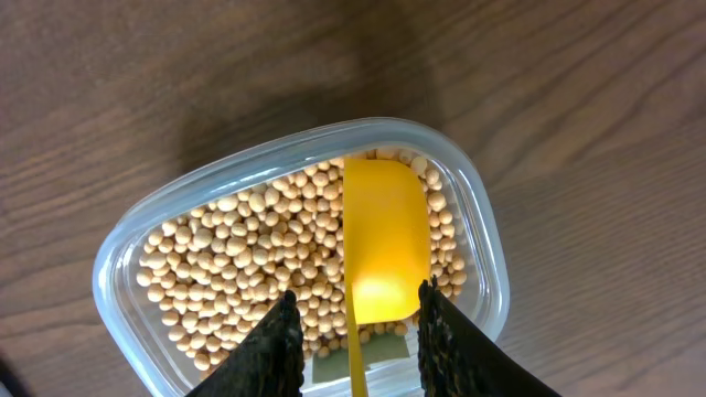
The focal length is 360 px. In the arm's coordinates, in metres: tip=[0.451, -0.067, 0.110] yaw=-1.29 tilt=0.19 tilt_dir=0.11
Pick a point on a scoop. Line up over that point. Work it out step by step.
Scoop: at (378, 196)
Going straight down, the gripper lands at: (345, 239)
Error right in the picture ~ 0.012 m
Error up in the picture ~ 0.025 m
Picture right, in the arm's axes = (cos(yaw), sin(yaw)) = (cos(-1.29), sin(-1.29)) = (0.277, -0.961)
Picture up, in the arm's axes = (-sin(yaw), cos(yaw)) = (0.961, 0.277)
Move = error right * picture right + error up * picture up = 0.012 * (0.277, -0.961) + 0.025 * (0.961, 0.277) = (0.027, -0.005) m
Goal = tip + move = (0.451, -0.067) + (0.027, -0.005) = (0.478, -0.072) m
Length of the move = sqrt(0.027**2 + (-0.005)**2) = 0.027 m
Already lined up (within 0.02 m)? 0.027 >= 0.02, so no
